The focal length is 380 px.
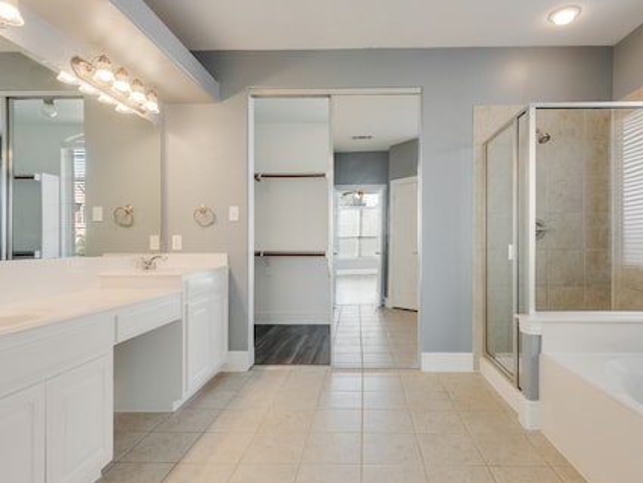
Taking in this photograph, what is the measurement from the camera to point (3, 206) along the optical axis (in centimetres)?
187

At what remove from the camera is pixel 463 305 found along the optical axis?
9.63 feet

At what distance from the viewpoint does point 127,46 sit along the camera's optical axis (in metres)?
2.26

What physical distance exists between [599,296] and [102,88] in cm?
363

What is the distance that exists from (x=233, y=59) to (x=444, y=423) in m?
3.02

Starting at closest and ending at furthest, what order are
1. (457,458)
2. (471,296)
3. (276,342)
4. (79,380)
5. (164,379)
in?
1. (79,380)
2. (457,458)
3. (164,379)
4. (471,296)
5. (276,342)

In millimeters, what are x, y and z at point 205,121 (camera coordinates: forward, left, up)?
(3124, 913, 965)

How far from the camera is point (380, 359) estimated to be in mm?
3311

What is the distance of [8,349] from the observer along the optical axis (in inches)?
48.3

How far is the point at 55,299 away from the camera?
2038 mm

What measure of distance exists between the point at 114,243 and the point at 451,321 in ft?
8.31

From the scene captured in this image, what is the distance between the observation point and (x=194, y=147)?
123 inches

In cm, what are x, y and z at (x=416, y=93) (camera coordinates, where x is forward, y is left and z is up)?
(299, -79, 120)

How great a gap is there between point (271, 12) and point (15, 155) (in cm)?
170

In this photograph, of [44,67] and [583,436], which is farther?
[44,67]

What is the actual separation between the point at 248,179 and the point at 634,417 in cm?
275

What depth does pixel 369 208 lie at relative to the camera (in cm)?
750

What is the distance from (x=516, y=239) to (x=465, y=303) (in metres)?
0.76

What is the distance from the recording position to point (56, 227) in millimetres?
2166

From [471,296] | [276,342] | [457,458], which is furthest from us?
[276,342]

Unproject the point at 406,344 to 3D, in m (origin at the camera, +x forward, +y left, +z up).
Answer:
(3.78, -0.88, -1.04)

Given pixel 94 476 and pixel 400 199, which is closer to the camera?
pixel 94 476

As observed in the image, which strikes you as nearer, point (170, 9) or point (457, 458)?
point (457, 458)
